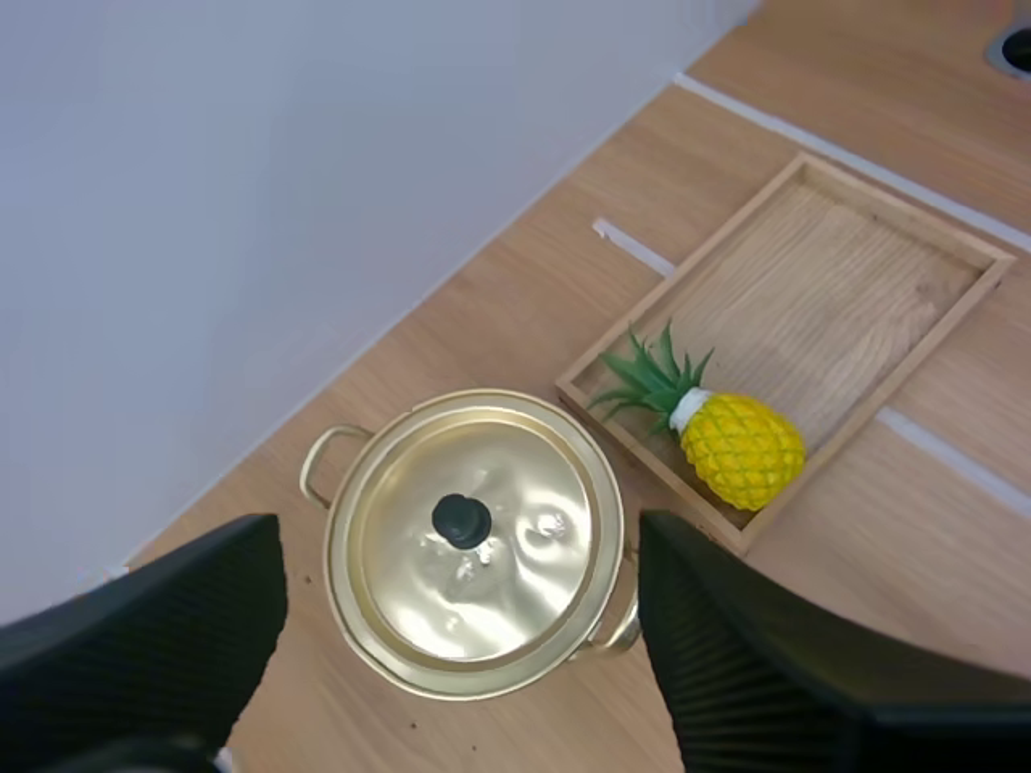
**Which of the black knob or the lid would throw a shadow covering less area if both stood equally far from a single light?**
the black knob

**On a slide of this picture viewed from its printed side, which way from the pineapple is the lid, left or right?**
left

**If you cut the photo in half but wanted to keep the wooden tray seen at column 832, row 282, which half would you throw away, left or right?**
left

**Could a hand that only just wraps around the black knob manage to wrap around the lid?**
no

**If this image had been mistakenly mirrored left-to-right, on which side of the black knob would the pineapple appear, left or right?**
left

